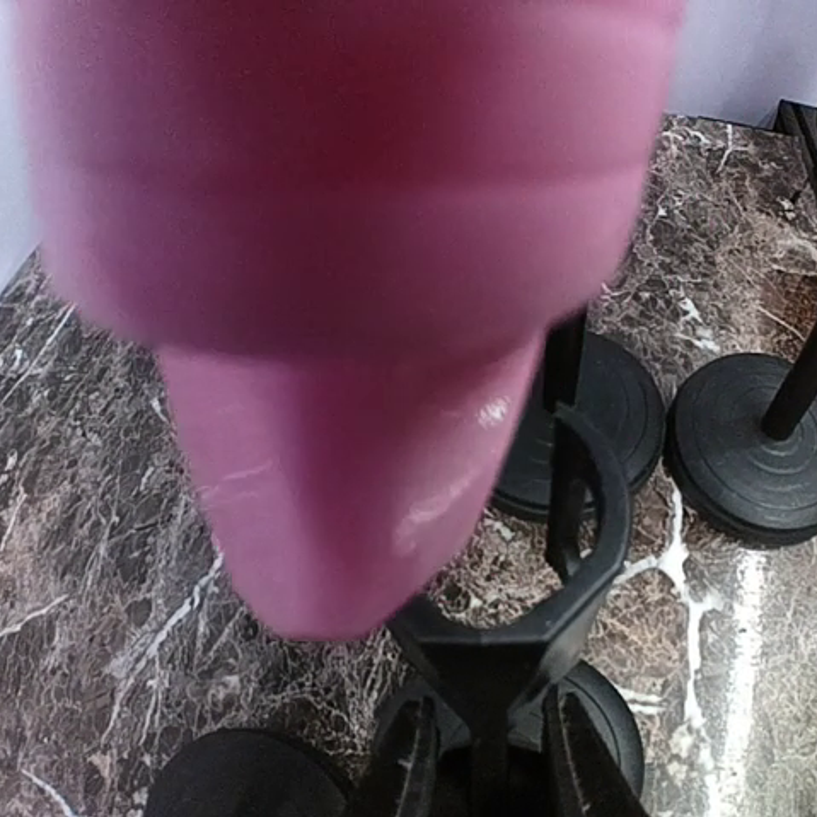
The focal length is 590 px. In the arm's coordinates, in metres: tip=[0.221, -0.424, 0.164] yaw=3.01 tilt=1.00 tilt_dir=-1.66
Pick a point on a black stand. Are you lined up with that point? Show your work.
Black stand: pixel (625, 399)
Going straight down, the gripper lands at: (491, 722)
Offset right in the image ≈ 0.062 m
Offset up in the image ≈ 0.157 m
Image right, in the arm's axes = (cos(yaw), sin(yaw)) = (cos(3.01), sin(3.01)) = (-0.991, 0.131)
Image up, in the arm's axes = (-sin(yaw), cos(yaw)) = (-0.131, -0.991)
Move = offset right × image right + offset up × image up = 0.062 × (-0.991, 0.131) + 0.157 × (-0.131, -0.991) = (-0.082, -0.147) m
Target = tip + move = (0.221, -0.424) + (-0.082, -0.147) = (0.139, -0.571) m
Distance to move = √((-0.082)² + (-0.147)²) = 0.168 m
Lined up (within 0.02 m)? 0.168 ≥ 0.02, so no
